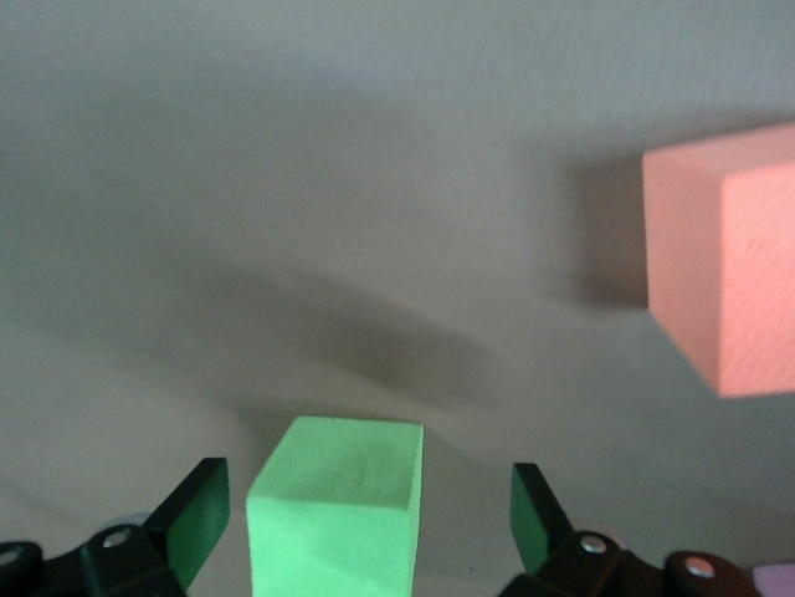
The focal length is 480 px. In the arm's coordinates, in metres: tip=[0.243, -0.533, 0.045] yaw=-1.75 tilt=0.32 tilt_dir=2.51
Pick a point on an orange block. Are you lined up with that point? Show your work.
Orange block: at (718, 195)
Spot straight below the gripper: (371, 486)
Offset right in the picture ≈ 0.088 m
Offset up in the picture ≈ 0.098 m
Picture right, in the arm's axes = (cos(yaw), sin(yaw)) = (cos(-1.75), sin(-1.75)) = (-0.178, -0.984)
Picture up, in the arm's axes = (-sin(yaw), cos(yaw)) = (0.984, -0.178)
Move = offset right * picture right + offset up * picture up = 0.088 * (-0.178, -0.984) + 0.098 * (0.984, -0.178) = (0.081, -0.104) m
Goal = tip + move = (0.243, -0.533) + (0.081, -0.104) = (0.324, -0.637) m
Length of the move = sqrt(0.081^2 + (-0.104)^2) = 0.132 m
Lined up (within 0.02 m)? 0.132 >= 0.02, so no
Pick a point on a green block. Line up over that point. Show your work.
Green block: at (332, 504)
Spot straight below the gripper: (371, 486)
Offset right in the picture ≈ -0.011 m
Offset up in the picture ≈ -0.001 m
Picture right, in the arm's axes = (cos(yaw), sin(yaw)) = (cos(-1.75), sin(-1.75)) = (-0.178, -0.984)
Picture up, in the arm's axes = (-sin(yaw), cos(yaw)) = (0.984, -0.178)
Move = offset right * picture right + offset up * picture up = -0.011 * (-0.178, -0.984) + (-0.001) * (0.984, -0.178) = (0.001, 0.011) m
Goal = tip + move = (0.243, -0.533) + (0.001, 0.011) = (0.244, -0.522) m
Length of the move = sqrt(0.001^2 + 0.011^2) = 0.011 m
Lined up to begin with (within 0.02 m)? 0.011 < 0.02, so yes
